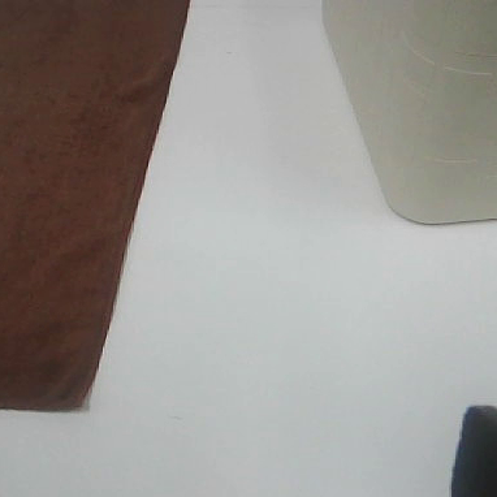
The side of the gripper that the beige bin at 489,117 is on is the right.
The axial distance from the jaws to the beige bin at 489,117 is 29 centimeters.
